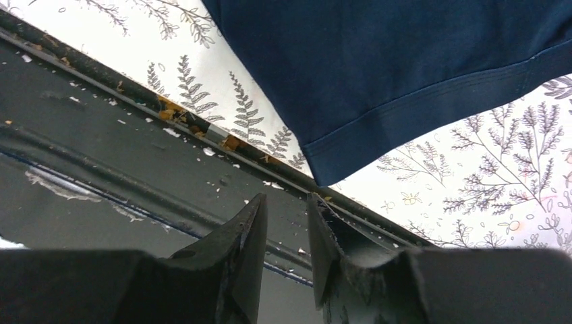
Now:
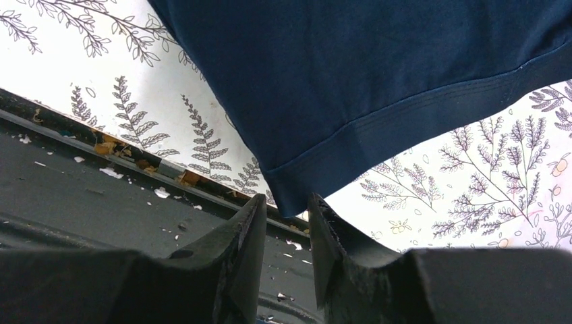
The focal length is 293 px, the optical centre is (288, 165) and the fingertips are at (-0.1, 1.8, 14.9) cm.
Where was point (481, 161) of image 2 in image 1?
[491, 143]
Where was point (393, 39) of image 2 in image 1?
[412, 36]
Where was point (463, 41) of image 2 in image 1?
[477, 36]
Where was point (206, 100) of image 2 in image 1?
[248, 76]
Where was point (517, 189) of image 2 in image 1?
[529, 173]
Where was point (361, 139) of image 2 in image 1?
[384, 123]
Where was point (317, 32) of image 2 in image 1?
[347, 33]
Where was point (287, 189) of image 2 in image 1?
[319, 161]
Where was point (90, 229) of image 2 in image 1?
[152, 177]
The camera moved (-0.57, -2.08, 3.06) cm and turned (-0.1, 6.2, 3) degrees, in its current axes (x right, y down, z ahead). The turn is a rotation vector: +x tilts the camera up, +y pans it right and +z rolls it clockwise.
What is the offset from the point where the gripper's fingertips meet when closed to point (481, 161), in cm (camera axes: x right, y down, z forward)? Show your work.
Same point in image 1: (491, 143)
Lens distortion: small
Corrected for the turn = (491, 143) rotated by (0.1, -6.2, -3) degrees = (446, 135)
Shift in x = 446 − 481 = -35 px
Pixels from centre = 446 − 288 = 158 px
Depth = (focal length × move right − pixels from centre × move ahead) / shift = (293 × (-0.57) − 158 × 3.06) / (-35) = (-167.01 − 483.48) / (-35) = -650.49 / (-35) = 18.6 cm
Right of the camera ≈ 12.4 cm
Down from the camera ≈ -0.2 cm
From the fingertips = (right, down, depth) − fingertips = (12.4, -0.2, 18.6) − (-0.1, 1.8, 14.9) = (12.5, -2.0, 3.7) cm
Would the fingertips close on that exact spot? no
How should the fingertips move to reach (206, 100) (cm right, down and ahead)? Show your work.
Same point in image 1: (248, 76)
Lens distortion: small
Corrected for the turn = (248, 76) rotated by (0.1, -6.2, -3) degrees = (210, 77)
Shift in y = 77 − 100 = -23 px
Pixels from centre = 77 − 165 = -88 px
Depth = (focal length × move down − pixels from centre × move ahead) / shift = (293 × (-2.08) − (-88) × 3.06) / (-23) = (-609.44 − (-269.28)) / (-23) = -340.16 / (-23) = 14.8 cm
Right of the camera = (x − centre x) × depth / focal length = (206 − 288) × 14.8 / 293 = -4.1 cm
Down from the camera = (y − centre y) × depth / focal length = (100 − 165) × 14.8 / 293 = -3.3 cm
From the fingertips = (right, down, depth) − fingertips = (-4.1, -3.3, 14.8) − (-0.1, 1.8, 14.9) = (-4.0, -5.1, -0.1) cm
Would the fingertips close on that exact spot? no
